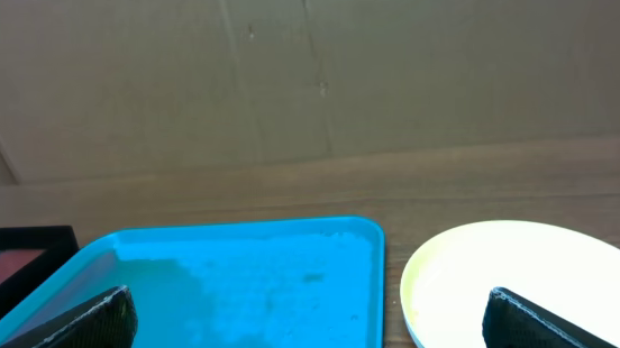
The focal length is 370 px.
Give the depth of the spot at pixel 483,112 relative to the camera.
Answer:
The camera is 56.9 cm from the spot at pixel 483,112.
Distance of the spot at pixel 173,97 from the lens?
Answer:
Estimated at 69.6 cm.
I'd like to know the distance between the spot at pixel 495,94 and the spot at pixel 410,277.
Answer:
About 37.4 cm, straight-line.
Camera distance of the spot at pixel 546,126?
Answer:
The depth is 55.6 cm.
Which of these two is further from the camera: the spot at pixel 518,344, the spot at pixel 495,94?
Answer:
It would be the spot at pixel 495,94.
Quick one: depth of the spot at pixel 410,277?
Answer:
Depth: 31.6 cm.
